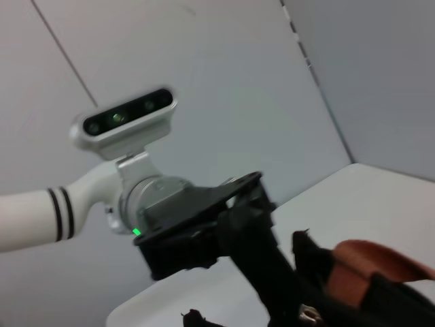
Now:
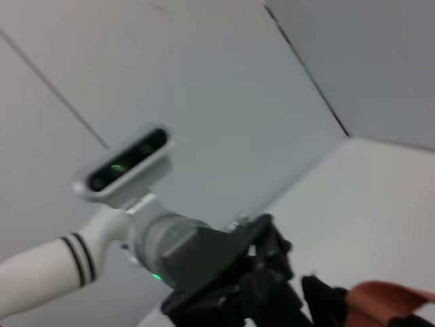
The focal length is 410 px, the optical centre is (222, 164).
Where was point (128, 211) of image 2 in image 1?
[118, 165]
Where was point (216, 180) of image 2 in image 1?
[213, 183]
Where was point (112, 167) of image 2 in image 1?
[113, 117]
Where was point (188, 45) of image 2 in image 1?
[208, 45]
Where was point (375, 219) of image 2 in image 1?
[367, 240]
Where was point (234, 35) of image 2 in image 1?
[255, 43]
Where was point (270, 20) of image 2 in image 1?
[293, 35]
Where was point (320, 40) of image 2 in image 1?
[338, 59]
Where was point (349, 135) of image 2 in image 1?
[355, 162]
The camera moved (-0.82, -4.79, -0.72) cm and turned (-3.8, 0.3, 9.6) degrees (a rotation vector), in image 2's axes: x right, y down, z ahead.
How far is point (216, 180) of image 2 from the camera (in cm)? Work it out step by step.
Same point in image 1: (213, 183)
Lens distortion: small
Corrected for the turn = (213, 183) rotated by (3.8, -0.3, -9.6) degrees = (212, 157)
Disparity in y = 157 - 180 = -23 px
Pixels from centre = 157 - 164 = -7 px
Depth = (focal length · move down - pixels from centre · move ahead) / disparity = (410 · (-4.79) - (-7) · (-0.72)) / (-23) = (-1963.9 - 5.04) / (-23) = -1968.94 / (-23) = 85.6 cm
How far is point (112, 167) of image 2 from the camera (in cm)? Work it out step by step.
Same point in image 1: (113, 117)
Lens distortion: small
Corrected for the turn = (113, 117) rotated by (3.8, -0.3, -9.6) degrees = (101, 109)
Disparity in y = 109 - 167 = -58 px
Pixels from centre = 109 - 164 = -55 px
Depth = (focal length · move down - pixels from centre · move ahead) / disparity = (410 · (-4.79) - (-55) · (-0.72)) / (-58) = (-1963.9 - 39.6) / (-58) = -2003.5 / (-58) = 34.5 cm
